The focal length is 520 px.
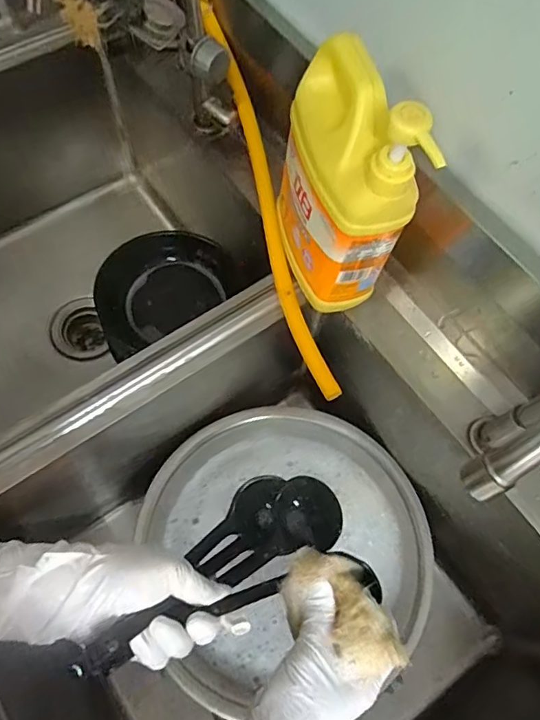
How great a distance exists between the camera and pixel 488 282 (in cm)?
52.9

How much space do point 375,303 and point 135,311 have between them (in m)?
0.33

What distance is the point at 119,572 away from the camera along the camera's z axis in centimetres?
34.3

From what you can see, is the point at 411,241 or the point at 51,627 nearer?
the point at 51,627

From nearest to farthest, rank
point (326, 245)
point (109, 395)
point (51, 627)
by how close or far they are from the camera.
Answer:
point (51, 627) → point (326, 245) → point (109, 395)

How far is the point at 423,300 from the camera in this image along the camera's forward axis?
1.864ft

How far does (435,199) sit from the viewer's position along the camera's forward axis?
0.55m

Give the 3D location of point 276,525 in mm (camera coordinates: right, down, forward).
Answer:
(6, 139, 436)

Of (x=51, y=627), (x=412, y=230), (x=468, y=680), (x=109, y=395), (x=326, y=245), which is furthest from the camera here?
(x=468, y=680)

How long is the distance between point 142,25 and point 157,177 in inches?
15.86

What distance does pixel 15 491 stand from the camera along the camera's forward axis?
0.48 meters

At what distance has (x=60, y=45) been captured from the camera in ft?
2.23

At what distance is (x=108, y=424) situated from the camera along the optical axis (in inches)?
19.62

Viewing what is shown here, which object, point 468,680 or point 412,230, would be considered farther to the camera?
point 468,680

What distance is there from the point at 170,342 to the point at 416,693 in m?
0.54

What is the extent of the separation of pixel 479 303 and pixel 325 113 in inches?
9.78

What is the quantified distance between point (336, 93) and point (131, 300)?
411 millimetres

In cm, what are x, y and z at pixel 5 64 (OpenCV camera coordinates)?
(-35.7, -39.9, 70.1)

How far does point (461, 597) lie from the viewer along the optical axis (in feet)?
2.35

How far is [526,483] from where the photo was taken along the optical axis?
509 millimetres

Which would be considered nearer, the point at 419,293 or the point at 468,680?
the point at 419,293

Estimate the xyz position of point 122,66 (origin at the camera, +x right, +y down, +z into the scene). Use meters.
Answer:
(-0.213, -0.422, 0.747)

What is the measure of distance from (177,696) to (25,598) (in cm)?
42.6
